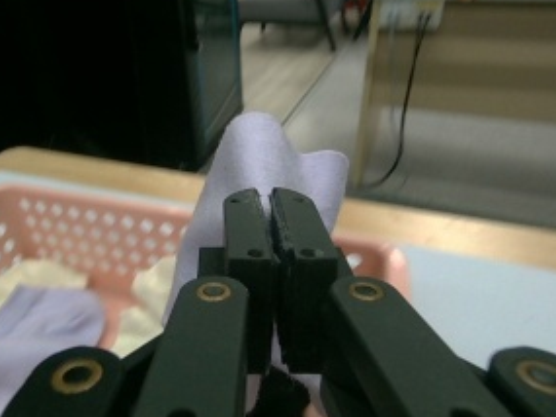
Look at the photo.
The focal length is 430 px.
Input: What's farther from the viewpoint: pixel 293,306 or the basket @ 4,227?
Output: basket @ 4,227
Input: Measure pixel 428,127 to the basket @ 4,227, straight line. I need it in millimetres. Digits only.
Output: 2178
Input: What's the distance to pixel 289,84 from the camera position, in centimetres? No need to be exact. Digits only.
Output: 275
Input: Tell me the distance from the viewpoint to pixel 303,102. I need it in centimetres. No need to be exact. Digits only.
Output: 249
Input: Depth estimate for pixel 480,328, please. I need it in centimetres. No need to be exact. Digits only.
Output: 30
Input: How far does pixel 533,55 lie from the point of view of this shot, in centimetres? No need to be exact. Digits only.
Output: 131
